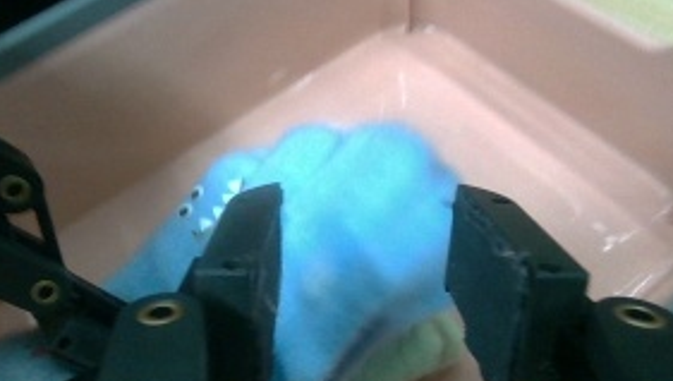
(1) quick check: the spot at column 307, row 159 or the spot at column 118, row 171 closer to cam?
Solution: the spot at column 307, row 159
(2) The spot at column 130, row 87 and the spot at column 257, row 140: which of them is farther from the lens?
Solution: the spot at column 257, row 140
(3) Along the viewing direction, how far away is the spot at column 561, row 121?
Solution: 23.3 centimeters
